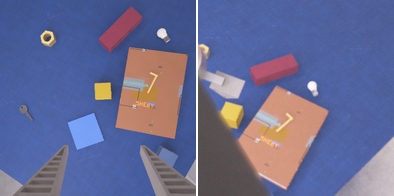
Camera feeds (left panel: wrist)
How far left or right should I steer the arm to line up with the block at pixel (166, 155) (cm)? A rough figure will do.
Right 14 centimetres

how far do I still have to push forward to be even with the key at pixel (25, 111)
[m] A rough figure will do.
~0.25 metres

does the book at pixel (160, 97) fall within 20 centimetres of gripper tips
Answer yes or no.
No

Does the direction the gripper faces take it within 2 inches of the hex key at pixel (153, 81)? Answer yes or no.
No

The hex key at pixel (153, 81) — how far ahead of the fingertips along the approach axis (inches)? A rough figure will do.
~9 inches

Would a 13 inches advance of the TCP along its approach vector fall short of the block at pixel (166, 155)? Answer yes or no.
No

